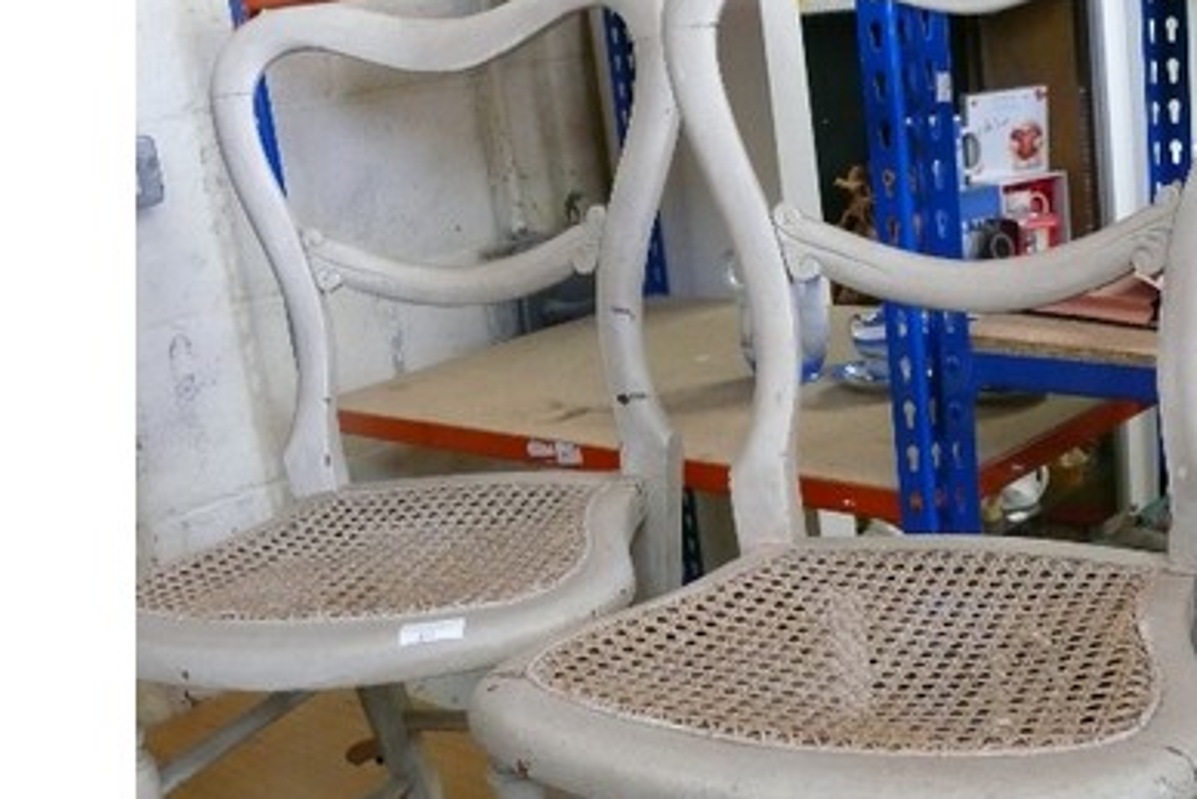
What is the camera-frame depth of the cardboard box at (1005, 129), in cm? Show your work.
Edge pixels: (1005, 88), (1005, 182)
Real size parallel to the image plane ≈ 9.9 cm
Size in pixels = 182 - 88 = 94 px
Focal length ≈ 1610 px
Depth = focal length · real size / size in pixels = 1610 · 9.9 / 94 = 169.6 cm
